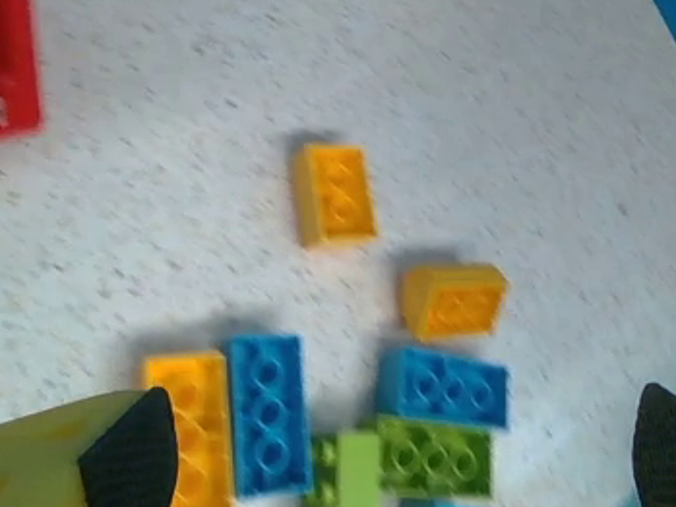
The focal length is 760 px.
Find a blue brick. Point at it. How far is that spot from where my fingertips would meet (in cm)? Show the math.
Where the fingertips would meet: pixel (407, 432), depth ≈ 9.3 cm
Blue brick: pixel (270, 418), depth ≈ 31.5 cm
Ahead = object depth - fingertip depth = 31.5 - 9.3 = 22.2 cm
Right of the fingertips ≈ -5.4 cm
Down from the fingertips ≈ 7.6 cm
Straight-line distance = √(ahead² + right² + down²) = √(22.2² + (-5.4)² + 7.6²) = 24.1 cm
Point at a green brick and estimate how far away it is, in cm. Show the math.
Position in the image: (429, 461)
Opposite edges: (433, 422), (433, 496)
Span in pixels = 496 - 422 = 74 px
Real span ≈ 3.2 cm
Depth = focal length · real span / span in pixels = 760 · 3.2 / 74 = 32.9 cm
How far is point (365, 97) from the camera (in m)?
0.421
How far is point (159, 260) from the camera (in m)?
0.330
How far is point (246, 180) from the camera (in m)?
0.366
